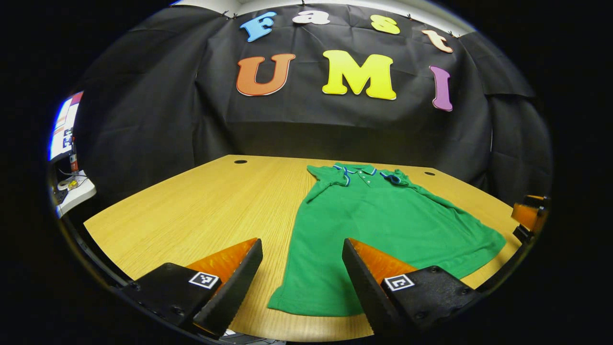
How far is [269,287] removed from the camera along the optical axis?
0.118 m

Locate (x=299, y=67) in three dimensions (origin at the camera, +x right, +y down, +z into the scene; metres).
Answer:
(-0.025, -0.559, 0.538)

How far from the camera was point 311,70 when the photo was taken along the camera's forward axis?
54.0cm

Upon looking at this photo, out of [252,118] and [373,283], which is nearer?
[373,283]

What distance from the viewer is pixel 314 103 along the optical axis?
58.9cm

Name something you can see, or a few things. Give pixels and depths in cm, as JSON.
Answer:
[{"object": "wooden table", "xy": [201, 206], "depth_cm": 24.5}, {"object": "green polo shirt", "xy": [378, 225], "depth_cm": 22.3}]

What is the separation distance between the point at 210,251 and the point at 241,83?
2.529 feet

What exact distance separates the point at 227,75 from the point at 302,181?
2.346 ft

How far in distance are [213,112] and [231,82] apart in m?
0.195

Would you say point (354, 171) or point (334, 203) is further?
point (354, 171)

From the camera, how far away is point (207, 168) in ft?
1.501

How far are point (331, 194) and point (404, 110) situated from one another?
2.018 feet

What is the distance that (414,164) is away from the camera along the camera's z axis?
0.644 meters

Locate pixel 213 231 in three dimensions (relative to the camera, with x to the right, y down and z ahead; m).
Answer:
(-0.138, 0.097, 0.188)

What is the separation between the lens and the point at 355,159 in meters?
0.657

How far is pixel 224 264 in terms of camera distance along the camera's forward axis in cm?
8.3

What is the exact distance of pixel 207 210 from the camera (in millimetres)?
236

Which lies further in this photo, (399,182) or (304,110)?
(304,110)
